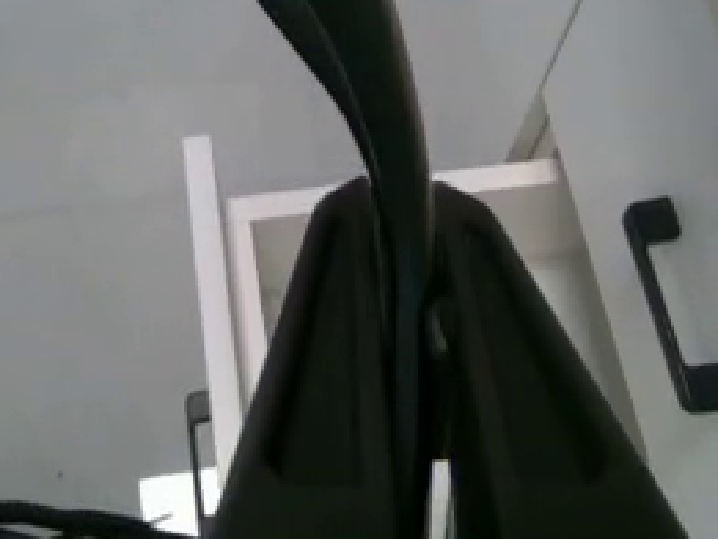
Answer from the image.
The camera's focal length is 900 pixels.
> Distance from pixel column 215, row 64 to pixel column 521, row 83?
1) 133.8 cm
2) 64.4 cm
2) 64.4 cm
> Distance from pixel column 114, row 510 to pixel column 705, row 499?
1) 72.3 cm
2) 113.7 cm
1) 72.3 cm
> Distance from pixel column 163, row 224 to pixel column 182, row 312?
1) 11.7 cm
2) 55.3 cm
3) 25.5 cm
1) 11.7 cm
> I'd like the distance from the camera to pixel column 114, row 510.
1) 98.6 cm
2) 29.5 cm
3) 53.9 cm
1) 98.6 cm
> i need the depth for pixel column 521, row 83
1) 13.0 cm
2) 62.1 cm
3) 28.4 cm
2) 62.1 cm
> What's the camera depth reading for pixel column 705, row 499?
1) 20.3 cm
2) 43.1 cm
2) 43.1 cm
